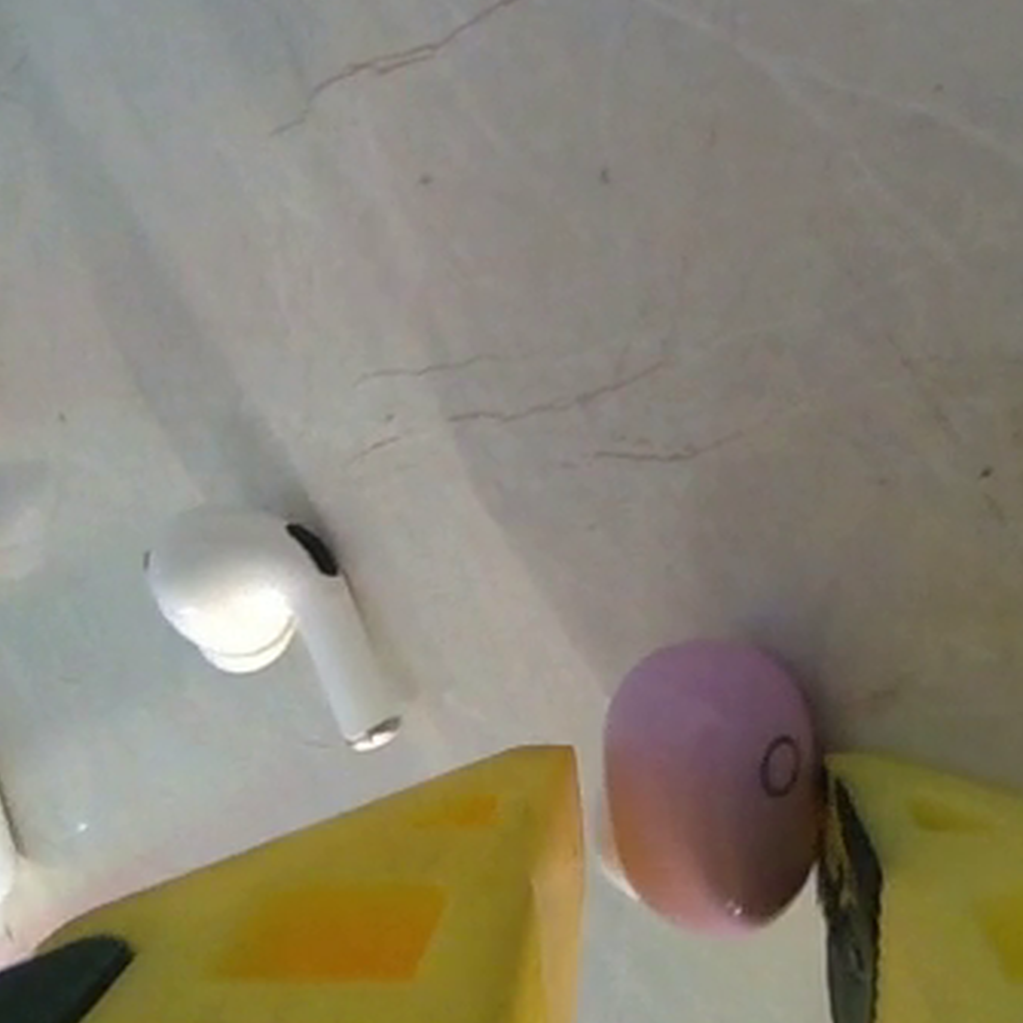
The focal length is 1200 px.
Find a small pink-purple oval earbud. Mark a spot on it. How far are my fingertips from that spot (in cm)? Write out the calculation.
Where the fingertips would meet: pixel (704, 810), depth: about 9.3 cm
Small pink-purple oval earbud: pixel (709, 783), depth: about 8.7 cm
Ahead = object depth - fingertip depth = 8.7 - 9.3 = -0.6 cm
Right of the fingertips: about 0.0 cm
Down from the fingertips: about -0.4 cm
Total distance = sqrt(ahead^2 + right^2 + down^2) = sqrt((-0.6)^2 + 0.0^2 + (-0.4)^2) = 0.7 cm
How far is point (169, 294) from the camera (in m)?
0.140
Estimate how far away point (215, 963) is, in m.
0.062
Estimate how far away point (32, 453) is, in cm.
18.5
